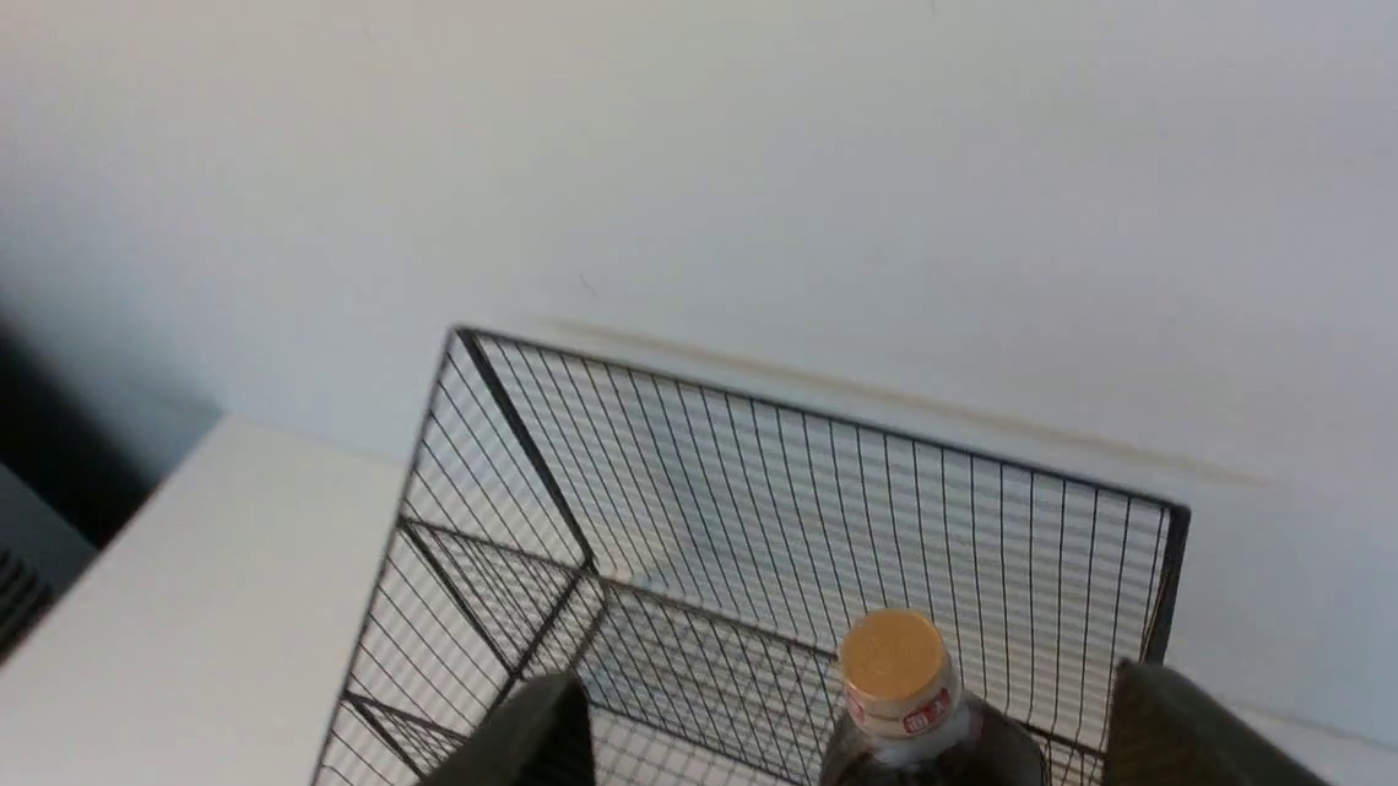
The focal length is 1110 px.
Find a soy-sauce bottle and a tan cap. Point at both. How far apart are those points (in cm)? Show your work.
Soy-sauce bottle: pixel (935, 782), depth ~ 39.2 cm
Tan cap: pixel (901, 688), depth ~ 36.1 cm
Offset in the image plane ~ 4.3 cm
Depth offset = 39.2 - 36.1 = 3.1 cm
Total distance = sqrt(offset in the image plane**2 + depth offset**2) = sqrt(4.3**2 + 3.1**2) = 5.3 cm
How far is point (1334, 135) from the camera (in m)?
0.355
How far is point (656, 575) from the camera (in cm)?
78.6
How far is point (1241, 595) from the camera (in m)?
0.563
